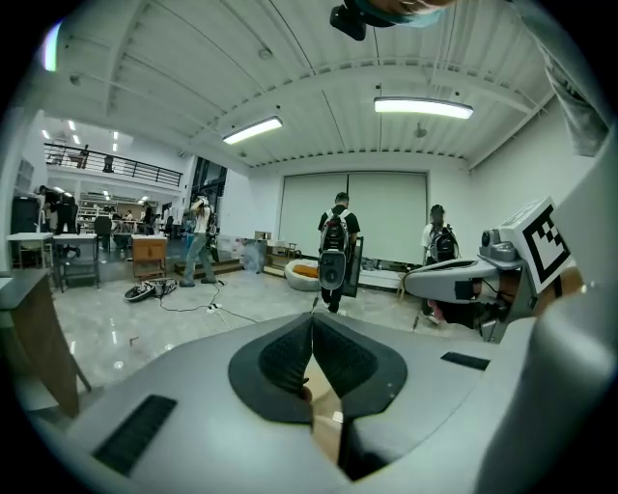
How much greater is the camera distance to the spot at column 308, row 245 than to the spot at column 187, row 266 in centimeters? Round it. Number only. 171
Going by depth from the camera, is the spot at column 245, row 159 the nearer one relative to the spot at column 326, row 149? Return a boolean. False
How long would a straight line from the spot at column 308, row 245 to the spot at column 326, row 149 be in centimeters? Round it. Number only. 240
